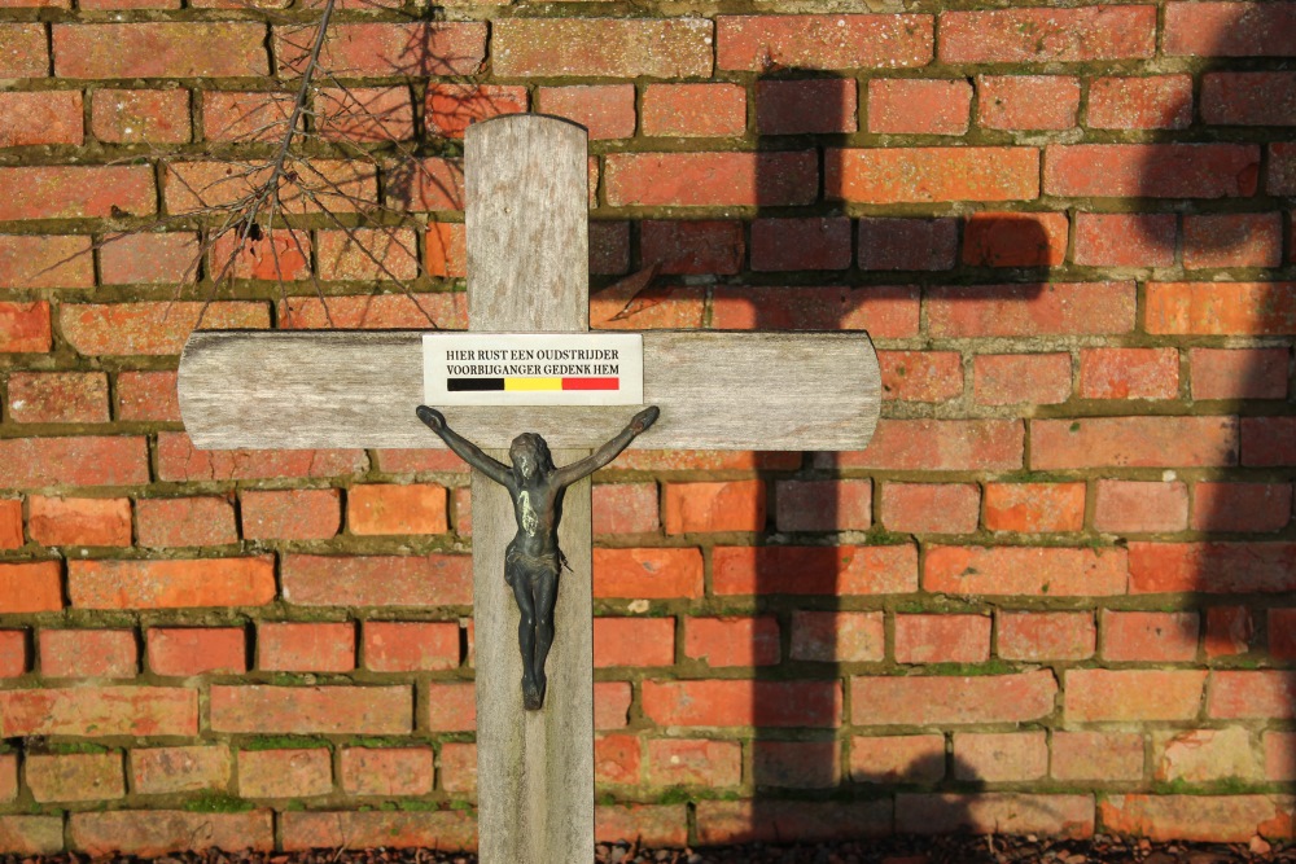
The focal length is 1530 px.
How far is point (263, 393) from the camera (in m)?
1.079
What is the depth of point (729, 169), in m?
1.420
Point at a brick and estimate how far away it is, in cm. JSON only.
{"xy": [603, 47], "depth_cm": 140.7}
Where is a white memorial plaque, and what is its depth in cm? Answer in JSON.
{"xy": [532, 369], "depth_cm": 107.1}
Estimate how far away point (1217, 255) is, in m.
1.431
